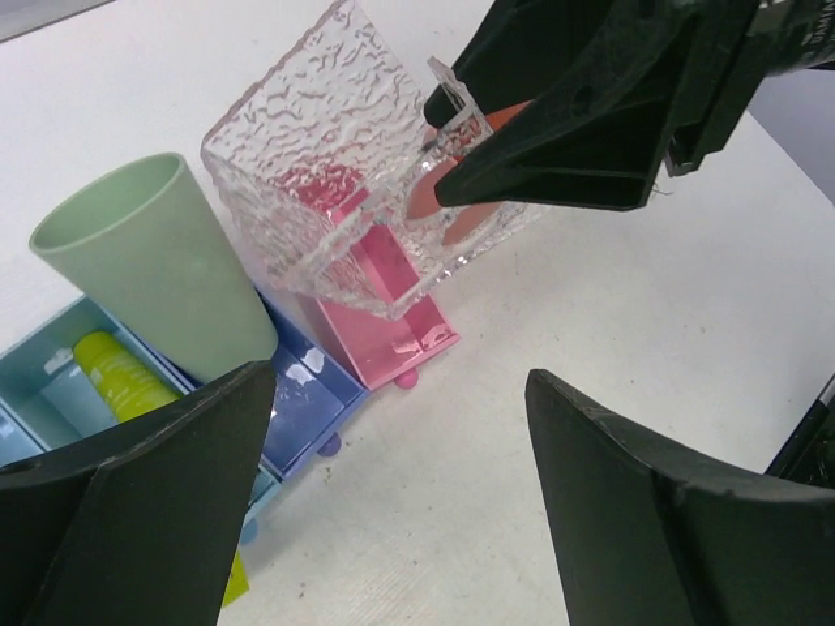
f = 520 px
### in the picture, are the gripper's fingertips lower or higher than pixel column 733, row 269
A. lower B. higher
A. lower

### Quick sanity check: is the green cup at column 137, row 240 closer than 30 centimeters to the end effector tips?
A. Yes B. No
A. Yes

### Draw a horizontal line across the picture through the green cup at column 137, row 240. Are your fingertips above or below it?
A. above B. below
B. below

